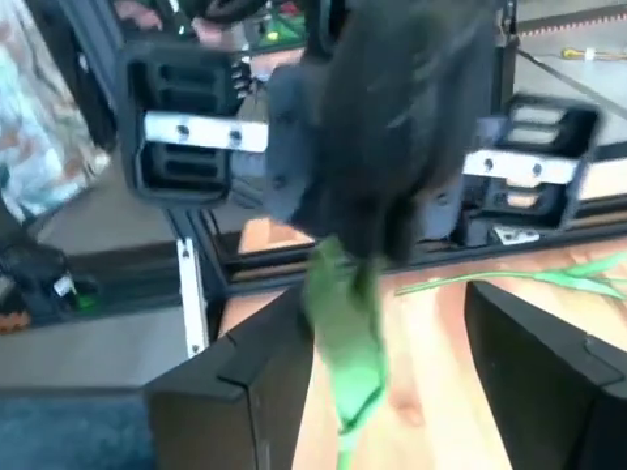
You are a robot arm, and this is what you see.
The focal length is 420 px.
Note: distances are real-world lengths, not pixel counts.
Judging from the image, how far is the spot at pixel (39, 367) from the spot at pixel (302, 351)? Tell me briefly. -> I get 2.162 m.
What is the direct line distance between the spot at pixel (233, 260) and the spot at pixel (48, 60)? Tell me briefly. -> Roughly 3.053 m.
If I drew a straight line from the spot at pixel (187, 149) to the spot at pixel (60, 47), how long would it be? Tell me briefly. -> The distance is about 3.506 m.
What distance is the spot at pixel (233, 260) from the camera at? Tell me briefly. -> Maybe 0.647 m.
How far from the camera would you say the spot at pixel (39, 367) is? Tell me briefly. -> 1.852 m or so.
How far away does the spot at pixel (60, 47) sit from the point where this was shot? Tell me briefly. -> The depth is 2.994 m.
